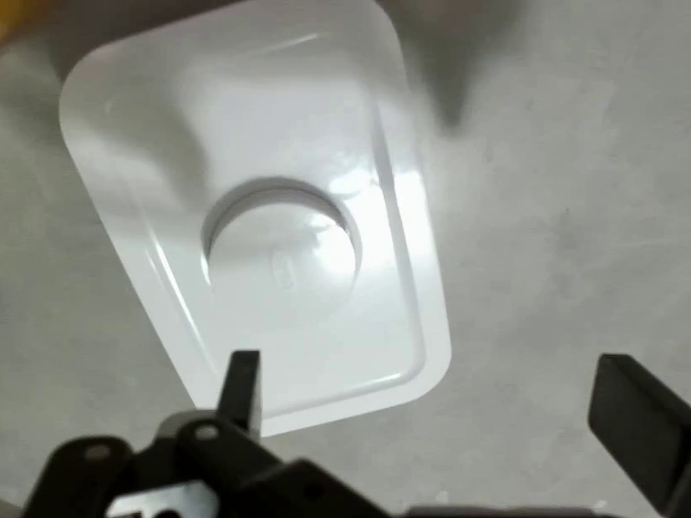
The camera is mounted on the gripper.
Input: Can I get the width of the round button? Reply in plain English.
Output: The estimated width of the round button is 4.9 centimetres.
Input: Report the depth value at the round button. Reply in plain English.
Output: The distance from the camera to the round button comes out to 20.2 centimetres.
